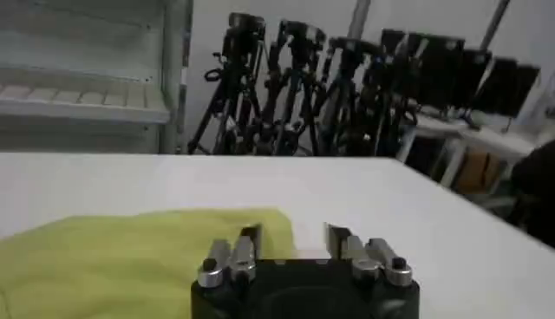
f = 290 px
the point at (x=281, y=170) depth estimate:
0.514m
far object the point at (x=3, y=142) vs the point at (x=70, y=92):
the point at (x=3, y=142)
camera depth of the point at (x=33, y=220):
0.276m
the point at (x=120, y=212) → the point at (x=3, y=142) length:
1.054m
farther from viewpoint the point at (x=109, y=74) vs the point at (x=120, y=212):
the point at (x=109, y=74)
estimated depth of the point at (x=253, y=61):
0.942m
d(the point at (x=253, y=61), the point at (x=70, y=92)):
0.562m
